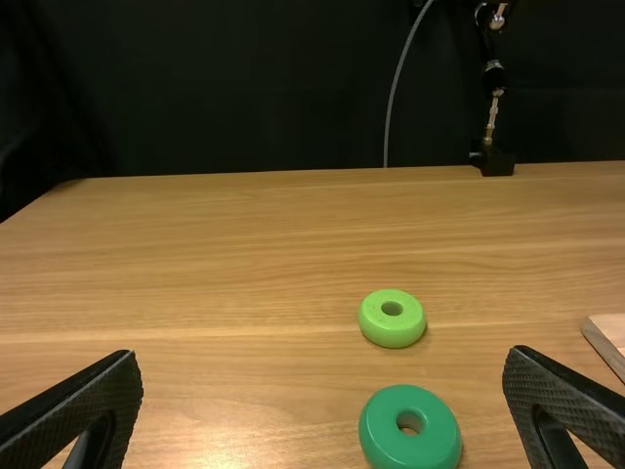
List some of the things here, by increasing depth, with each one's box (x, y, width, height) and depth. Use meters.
- dark green ring: [359, 385, 103, 84], 0.203 m
- light green ring: [358, 289, 69, 59], 0.283 m
- wooden board: [0, 162, 625, 307], 0.347 m

